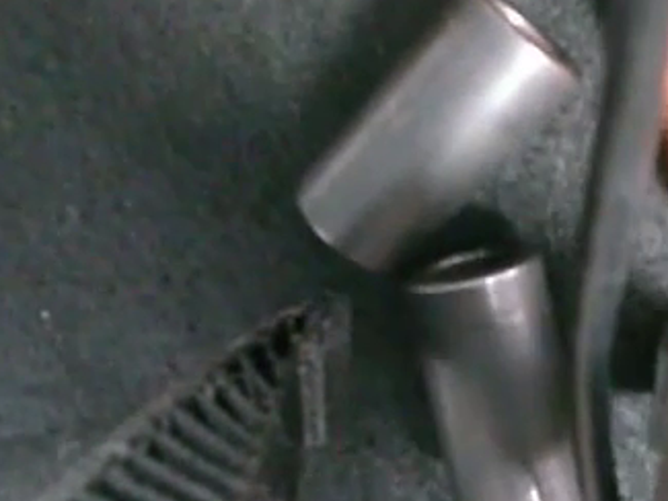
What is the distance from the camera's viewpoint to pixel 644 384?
133 mm

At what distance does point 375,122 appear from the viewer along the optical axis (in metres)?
0.12

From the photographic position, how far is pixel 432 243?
0.14 m

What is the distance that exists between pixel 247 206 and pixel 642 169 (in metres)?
0.06

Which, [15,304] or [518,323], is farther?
[15,304]

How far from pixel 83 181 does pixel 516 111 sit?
7.7cm

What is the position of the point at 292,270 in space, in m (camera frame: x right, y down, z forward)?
(-0.007, 0.003, 0.150)

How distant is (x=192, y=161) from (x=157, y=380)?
4.1 centimetres

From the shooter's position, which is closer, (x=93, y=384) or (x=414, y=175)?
(x=414, y=175)

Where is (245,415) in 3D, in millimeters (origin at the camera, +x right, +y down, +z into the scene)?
(-10, 19, 108)

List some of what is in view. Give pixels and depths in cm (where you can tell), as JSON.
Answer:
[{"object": "black cable", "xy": [654, 11]}, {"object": "dark sleeve", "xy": [500, 411], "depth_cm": 12.5}]

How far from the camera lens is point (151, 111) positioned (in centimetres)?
15.0

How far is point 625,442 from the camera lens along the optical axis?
0.450 ft

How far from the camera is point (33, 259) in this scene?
168 mm

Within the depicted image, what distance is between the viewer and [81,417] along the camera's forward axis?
17.5 centimetres

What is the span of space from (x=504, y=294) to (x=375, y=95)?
0.105 feet

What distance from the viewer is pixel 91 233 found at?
16.2 cm
